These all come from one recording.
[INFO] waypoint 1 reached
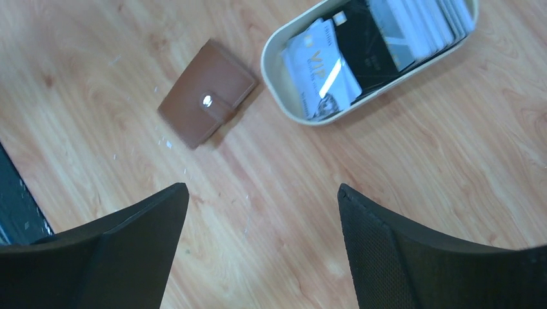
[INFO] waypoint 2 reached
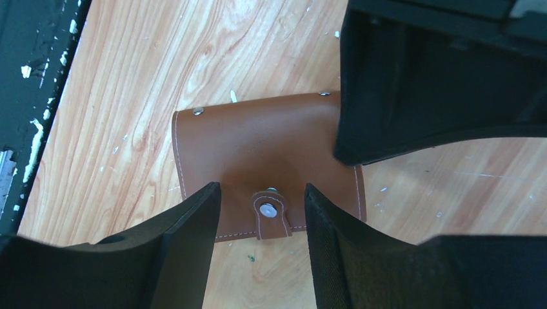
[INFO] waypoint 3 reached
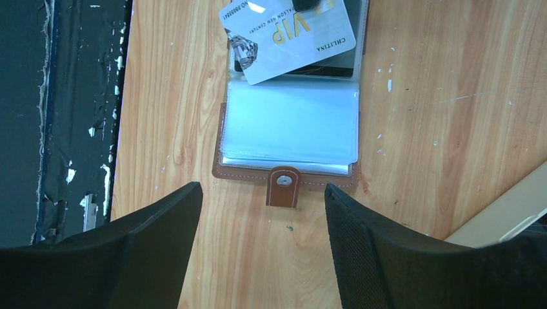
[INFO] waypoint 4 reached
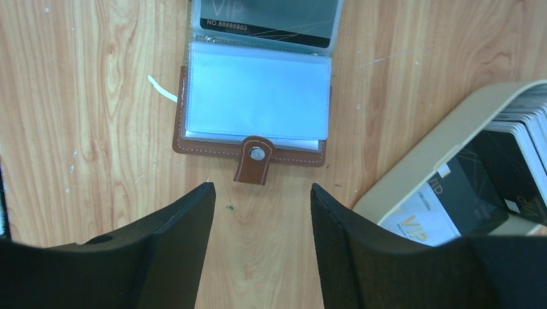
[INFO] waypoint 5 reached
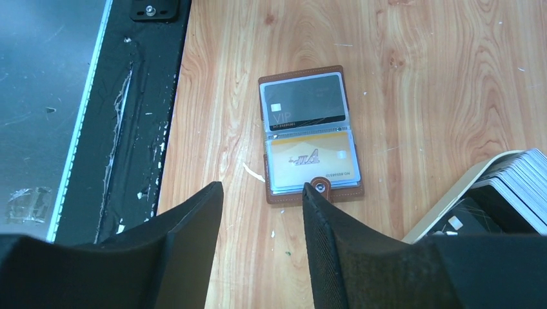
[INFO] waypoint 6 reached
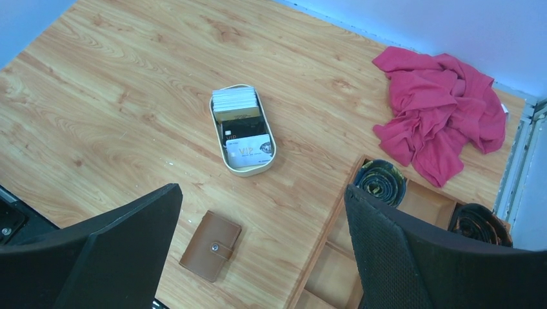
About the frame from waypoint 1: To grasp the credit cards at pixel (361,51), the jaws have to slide right.
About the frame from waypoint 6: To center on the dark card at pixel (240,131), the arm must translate left.
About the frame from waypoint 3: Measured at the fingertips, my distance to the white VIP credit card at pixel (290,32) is 0.094 m.
